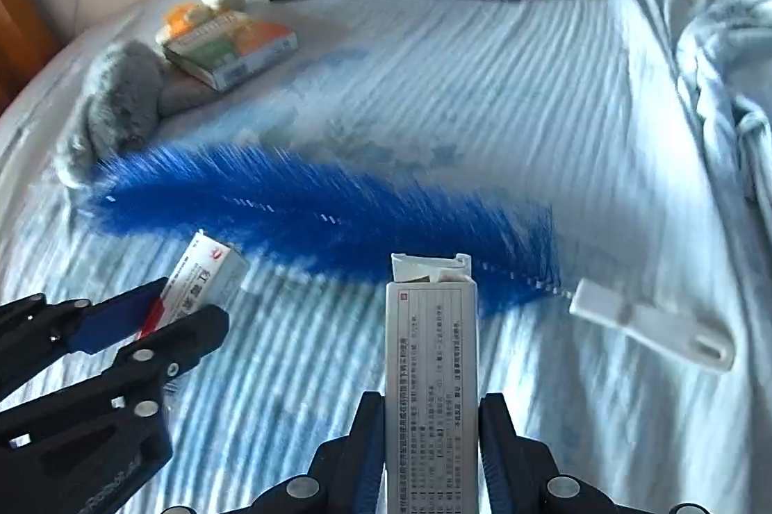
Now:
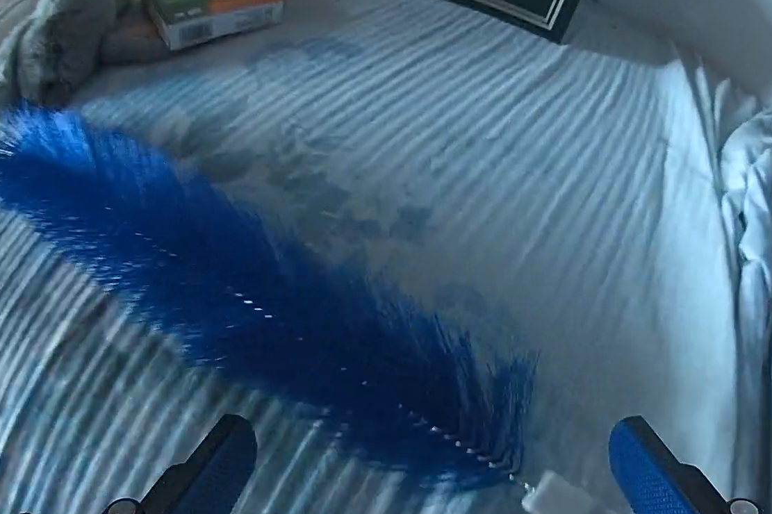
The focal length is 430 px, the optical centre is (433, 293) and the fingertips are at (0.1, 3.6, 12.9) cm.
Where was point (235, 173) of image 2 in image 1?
[309, 156]
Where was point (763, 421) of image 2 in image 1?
[758, 234]
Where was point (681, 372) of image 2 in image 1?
[673, 210]
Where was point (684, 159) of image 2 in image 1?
[643, 60]
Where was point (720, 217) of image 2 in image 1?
[678, 94]
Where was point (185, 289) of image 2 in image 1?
[295, 233]
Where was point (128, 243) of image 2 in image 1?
[245, 214]
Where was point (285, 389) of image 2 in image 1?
[386, 274]
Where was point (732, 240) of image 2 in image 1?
[691, 108]
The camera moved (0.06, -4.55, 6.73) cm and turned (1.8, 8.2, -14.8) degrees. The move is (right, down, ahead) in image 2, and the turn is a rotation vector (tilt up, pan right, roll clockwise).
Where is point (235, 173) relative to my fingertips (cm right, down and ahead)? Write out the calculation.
Match in image 1: (309, 156)
Lens distortion: too large to triangulate
Depth ≈ 18.2 cm
Right of the camera ≈ -9.4 cm
Down from the camera ≈ -5.7 cm
From the fingertips = (right, down, depth) − fingertips = (-9.4, -5.7, 18.2) − (0.1, 3.6, 12.9) = (-9.5, -9.3, 5.3) cm
Would closing now pinch that exact spot? no
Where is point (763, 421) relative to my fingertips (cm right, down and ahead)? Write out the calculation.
Match in image 1: (758, 234)
Lens distortion: too large to triangulate
Depth ≈ 16.0 cm
Right of the camera ≈ 16.4 cm
Down from the camera ≈ 6.3 cm
From the fingertips = (right, down, depth) − fingertips = (16.4, 6.3, 16.0) − (0.1, 3.6, 12.9) = (16.3, 2.7, 3.1) cm
Would closing now pinch that exact spot? no
